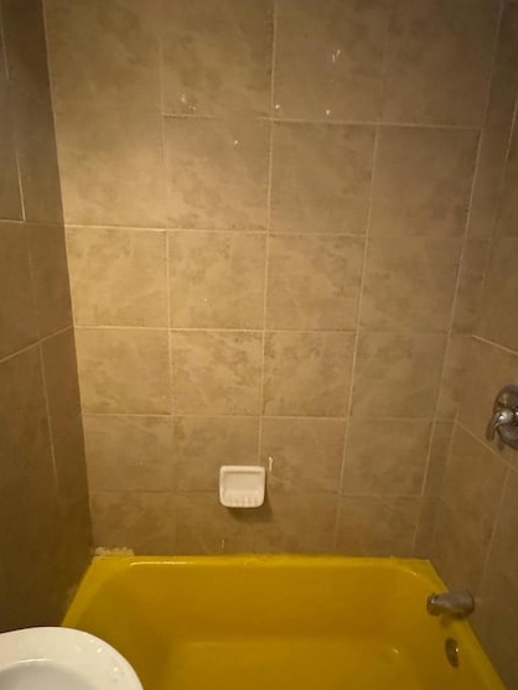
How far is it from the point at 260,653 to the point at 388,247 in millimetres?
1307

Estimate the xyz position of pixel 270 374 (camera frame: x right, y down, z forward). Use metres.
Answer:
(0.03, 0.09, 1.13)

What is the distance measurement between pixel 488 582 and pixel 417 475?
12.5 inches

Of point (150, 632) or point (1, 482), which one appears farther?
point (150, 632)

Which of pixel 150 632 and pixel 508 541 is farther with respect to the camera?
pixel 150 632

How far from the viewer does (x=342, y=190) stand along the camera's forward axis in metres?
1.04

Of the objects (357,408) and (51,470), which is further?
(357,408)

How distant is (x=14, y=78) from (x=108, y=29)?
278 millimetres

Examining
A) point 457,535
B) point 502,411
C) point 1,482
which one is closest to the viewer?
point 1,482

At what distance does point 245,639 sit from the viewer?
125cm

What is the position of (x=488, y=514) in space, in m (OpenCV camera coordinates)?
(0.58, 0.43, 0.98)

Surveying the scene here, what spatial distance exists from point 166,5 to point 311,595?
1638mm

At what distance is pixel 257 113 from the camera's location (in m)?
0.99

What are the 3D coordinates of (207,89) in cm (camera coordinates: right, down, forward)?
(-12, -60, 98)

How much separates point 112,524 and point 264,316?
807 millimetres

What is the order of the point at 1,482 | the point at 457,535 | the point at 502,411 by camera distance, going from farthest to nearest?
the point at 457,535
the point at 502,411
the point at 1,482

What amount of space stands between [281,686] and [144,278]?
1268mm

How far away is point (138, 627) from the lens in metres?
1.17

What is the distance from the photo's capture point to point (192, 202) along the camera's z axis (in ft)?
3.37

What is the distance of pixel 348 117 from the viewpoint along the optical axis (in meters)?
1.00

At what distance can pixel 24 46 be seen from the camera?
0.85 meters

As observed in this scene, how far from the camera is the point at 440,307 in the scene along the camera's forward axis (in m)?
1.11

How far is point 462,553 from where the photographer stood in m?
1.07
